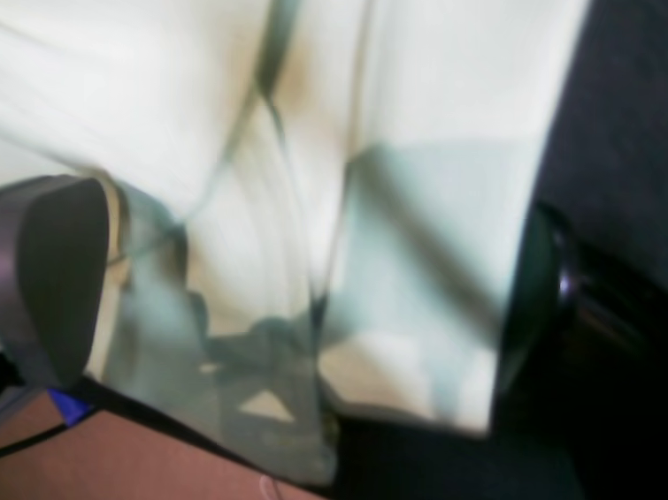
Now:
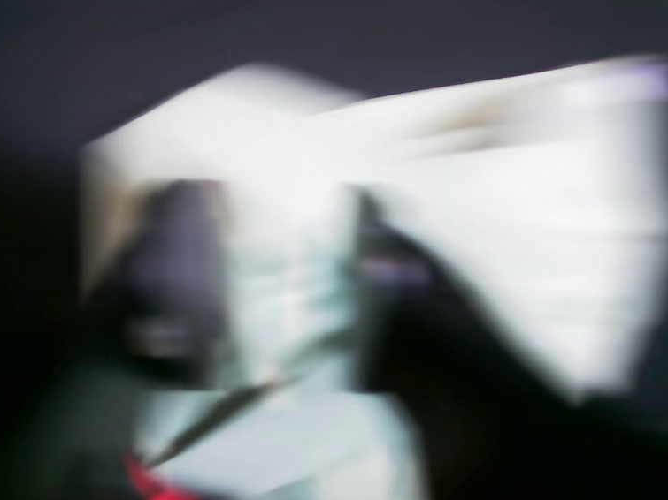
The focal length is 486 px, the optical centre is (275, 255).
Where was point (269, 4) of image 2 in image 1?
out of view
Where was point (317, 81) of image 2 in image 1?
out of view
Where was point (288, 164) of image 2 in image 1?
out of view
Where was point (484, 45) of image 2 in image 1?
out of view
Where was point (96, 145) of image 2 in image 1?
out of view
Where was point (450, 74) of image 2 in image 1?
out of view
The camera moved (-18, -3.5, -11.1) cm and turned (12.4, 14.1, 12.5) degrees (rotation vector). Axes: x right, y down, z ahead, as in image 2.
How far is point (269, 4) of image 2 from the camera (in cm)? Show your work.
Match in image 1: out of view, so can't triangulate
Depth by eye ≈ 20.0 cm
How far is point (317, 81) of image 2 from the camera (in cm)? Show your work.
Match in image 1: out of view, so can't triangulate
Depth by eye ≈ 20.4 cm
